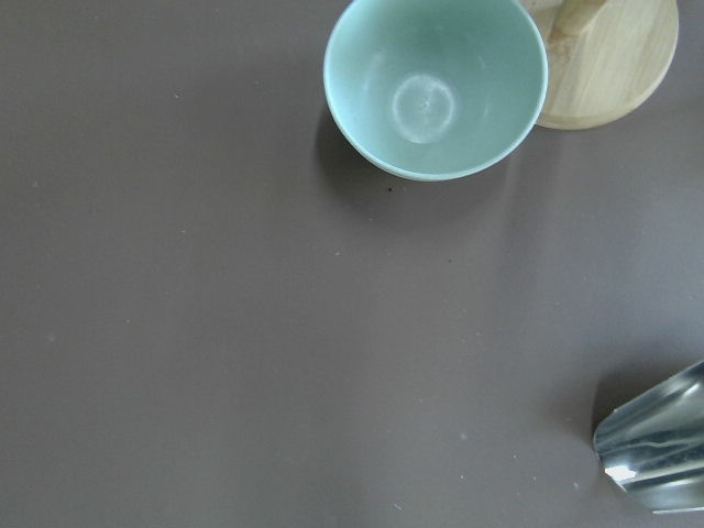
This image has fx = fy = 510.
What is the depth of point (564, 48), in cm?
35.4
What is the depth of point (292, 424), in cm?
34.6
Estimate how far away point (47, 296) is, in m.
0.358
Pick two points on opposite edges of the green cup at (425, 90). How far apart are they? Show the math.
Real size ≈ 13.1 cm
Edges: (326, 90), (545, 90)
Apparent size = 545 - 326 = 219 px
